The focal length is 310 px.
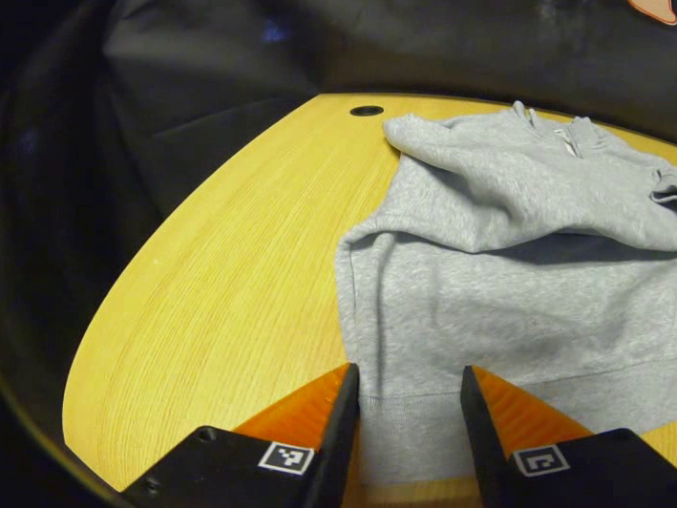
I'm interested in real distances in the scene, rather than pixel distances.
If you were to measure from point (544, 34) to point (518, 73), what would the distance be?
0.345 feet

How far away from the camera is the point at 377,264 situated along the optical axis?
0.627 ft

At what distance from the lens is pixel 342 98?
50.8cm

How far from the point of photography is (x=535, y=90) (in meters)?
0.395

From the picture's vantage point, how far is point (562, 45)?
0.299 m

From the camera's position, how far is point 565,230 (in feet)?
0.463

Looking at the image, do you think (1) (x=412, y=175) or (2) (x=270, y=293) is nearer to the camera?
(2) (x=270, y=293)

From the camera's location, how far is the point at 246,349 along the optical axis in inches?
6.87

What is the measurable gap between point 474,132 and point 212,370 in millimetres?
378

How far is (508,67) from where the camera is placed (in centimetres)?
37.8

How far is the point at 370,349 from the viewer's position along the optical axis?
0.498ft

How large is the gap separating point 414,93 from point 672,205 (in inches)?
19.05

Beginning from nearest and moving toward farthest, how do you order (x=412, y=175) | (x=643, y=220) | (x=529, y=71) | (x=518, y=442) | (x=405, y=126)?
(x=518, y=442) < (x=643, y=220) < (x=412, y=175) < (x=405, y=126) < (x=529, y=71)

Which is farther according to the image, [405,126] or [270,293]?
[405,126]

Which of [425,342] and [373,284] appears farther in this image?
[373,284]

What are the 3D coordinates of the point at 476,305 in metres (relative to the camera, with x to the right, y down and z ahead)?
(0.079, 0.034, 0.161)

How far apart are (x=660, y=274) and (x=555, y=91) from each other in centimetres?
47.4

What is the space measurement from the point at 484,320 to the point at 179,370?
0.195m

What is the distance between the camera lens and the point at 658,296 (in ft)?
0.376

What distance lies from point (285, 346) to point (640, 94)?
0.743 metres

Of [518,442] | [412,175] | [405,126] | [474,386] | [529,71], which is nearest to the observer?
[518,442]

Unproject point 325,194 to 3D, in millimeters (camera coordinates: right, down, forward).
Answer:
(-14, -62, 280)

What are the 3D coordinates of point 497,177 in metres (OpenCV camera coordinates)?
(0.101, -0.058, 0.174)
